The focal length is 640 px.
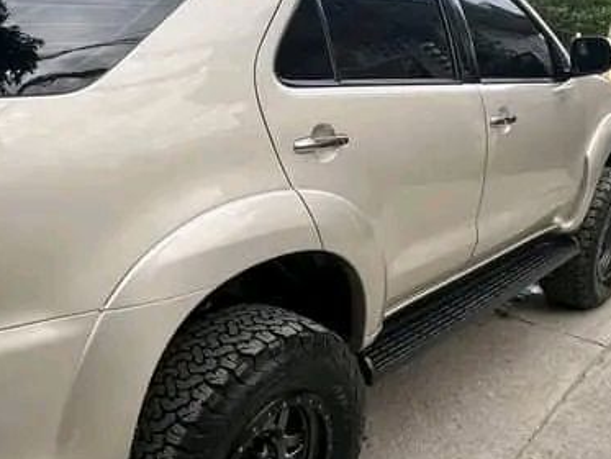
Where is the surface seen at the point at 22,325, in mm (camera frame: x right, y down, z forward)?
(-532, 180, 1154)

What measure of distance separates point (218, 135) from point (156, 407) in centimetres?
63

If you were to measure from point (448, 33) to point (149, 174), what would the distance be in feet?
4.90

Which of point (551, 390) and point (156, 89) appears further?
point (551, 390)

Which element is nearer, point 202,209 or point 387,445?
point 202,209

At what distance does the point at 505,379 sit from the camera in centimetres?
296

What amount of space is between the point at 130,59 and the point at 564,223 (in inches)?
99.6

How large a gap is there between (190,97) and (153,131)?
13 centimetres

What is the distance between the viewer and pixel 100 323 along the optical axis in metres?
1.24

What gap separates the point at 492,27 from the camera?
2692mm

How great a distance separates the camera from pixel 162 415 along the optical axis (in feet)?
4.69

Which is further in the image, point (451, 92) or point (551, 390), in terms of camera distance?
point (551, 390)

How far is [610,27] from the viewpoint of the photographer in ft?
47.1

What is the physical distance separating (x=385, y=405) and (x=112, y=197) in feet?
5.97

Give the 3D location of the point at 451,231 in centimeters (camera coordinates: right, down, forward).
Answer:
(50, 0, 236)

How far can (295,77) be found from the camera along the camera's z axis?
1654 mm

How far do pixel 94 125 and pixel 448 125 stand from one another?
1366 mm

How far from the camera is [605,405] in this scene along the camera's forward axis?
2777mm

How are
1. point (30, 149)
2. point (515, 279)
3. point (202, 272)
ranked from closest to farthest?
point (30, 149) < point (202, 272) < point (515, 279)

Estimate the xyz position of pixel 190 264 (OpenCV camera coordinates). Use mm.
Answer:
(-250, 75, 1367)

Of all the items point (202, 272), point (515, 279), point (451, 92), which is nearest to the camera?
point (202, 272)

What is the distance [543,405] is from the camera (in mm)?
2768

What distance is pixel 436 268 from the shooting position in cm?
235
